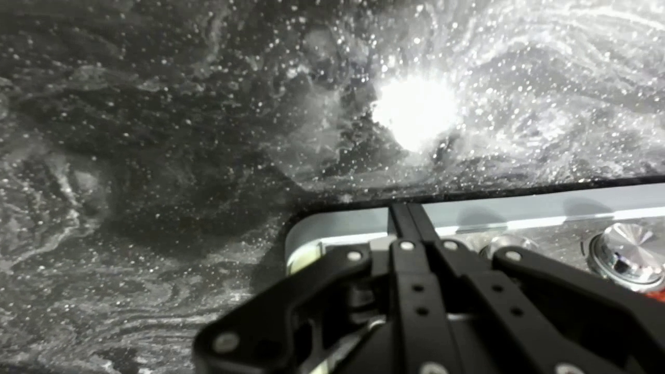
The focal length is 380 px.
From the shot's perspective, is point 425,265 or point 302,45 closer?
point 425,265

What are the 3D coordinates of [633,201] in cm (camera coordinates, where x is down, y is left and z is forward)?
(0.7, -17.1, 22.0)

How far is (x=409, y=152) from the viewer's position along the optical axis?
0.198 m

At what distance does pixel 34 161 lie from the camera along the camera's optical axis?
17.3 centimetres

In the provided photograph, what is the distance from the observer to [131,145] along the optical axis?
0.565 feet

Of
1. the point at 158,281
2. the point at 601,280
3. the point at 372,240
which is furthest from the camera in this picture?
the point at 158,281

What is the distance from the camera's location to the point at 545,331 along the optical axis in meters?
0.080

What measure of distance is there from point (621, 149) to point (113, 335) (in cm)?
35.5

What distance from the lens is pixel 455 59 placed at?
0.545 feet

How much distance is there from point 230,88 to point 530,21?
127 millimetres

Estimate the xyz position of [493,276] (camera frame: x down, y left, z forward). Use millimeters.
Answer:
(24, -42, 102)

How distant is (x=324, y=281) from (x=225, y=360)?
3.5cm

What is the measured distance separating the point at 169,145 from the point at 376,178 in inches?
4.10

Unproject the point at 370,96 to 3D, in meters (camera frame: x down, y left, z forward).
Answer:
(-0.041, -0.016, 0.172)

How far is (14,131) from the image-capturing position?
163 mm

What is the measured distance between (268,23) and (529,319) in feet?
0.422

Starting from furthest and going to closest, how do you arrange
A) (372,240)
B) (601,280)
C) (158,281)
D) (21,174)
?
(158,281) → (21,174) → (372,240) → (601,280)

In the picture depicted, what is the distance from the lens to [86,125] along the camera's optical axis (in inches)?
6.44

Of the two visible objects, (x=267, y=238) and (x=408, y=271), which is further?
(x=267, y=238)

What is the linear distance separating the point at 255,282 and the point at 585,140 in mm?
213

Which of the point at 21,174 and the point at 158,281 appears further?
the point at 158,281

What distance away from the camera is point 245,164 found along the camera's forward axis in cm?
18.6

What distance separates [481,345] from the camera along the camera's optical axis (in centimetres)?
8.6
